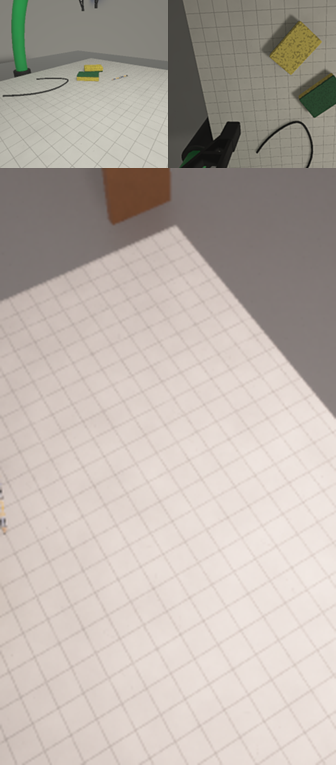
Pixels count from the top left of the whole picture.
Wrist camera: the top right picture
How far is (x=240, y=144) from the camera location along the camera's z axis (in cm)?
52.7

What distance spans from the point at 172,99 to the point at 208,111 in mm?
1006

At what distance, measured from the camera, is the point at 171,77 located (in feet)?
4.42

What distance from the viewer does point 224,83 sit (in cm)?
46.7

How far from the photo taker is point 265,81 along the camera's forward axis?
1.472 feet

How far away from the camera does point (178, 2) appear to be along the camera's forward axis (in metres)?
1.16

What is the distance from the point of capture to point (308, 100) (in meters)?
0.42

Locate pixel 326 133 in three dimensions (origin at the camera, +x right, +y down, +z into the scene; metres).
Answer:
(0.211, 0.141, 0.478)

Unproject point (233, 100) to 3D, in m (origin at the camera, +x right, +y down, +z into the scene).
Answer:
(-0.044, 0.044, 0.481)

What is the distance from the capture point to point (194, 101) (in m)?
1.39

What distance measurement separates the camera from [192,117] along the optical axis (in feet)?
4.73
